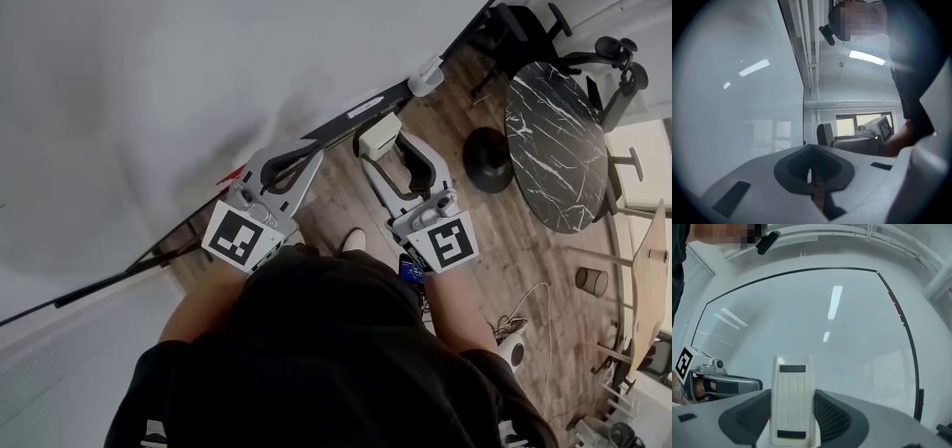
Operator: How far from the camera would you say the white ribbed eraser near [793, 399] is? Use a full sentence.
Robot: Measured from the camera, the white ribbed eraser near [793, 399] is 9.8cm away.
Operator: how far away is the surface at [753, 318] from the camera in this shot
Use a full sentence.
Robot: In camera coordinates, the surface at [753, 318] has a depth of 34.2cm.
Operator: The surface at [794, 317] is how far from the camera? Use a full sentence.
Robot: The camera is separated from the surface at [794, 317] by 33.3cm.
